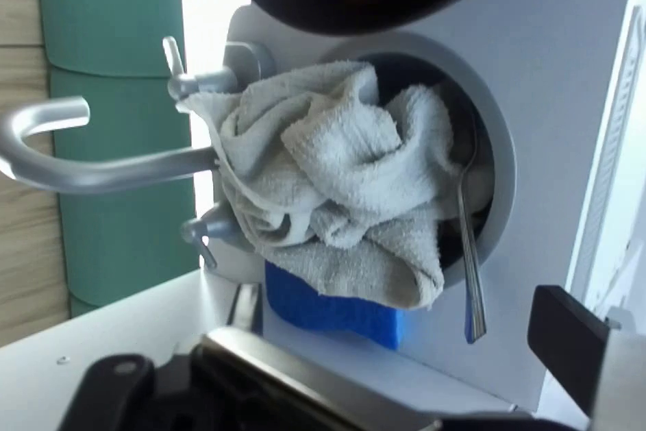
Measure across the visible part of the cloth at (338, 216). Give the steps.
True size ≈ 14.3 cm
Edge pixels: (303, 68), (358, 296)
Size in the image = sqrt((358 - 303)^2 + (296 - 68)^2) = 235 px
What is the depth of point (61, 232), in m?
1.588
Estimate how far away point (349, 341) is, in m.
0.363
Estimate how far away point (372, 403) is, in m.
0.084
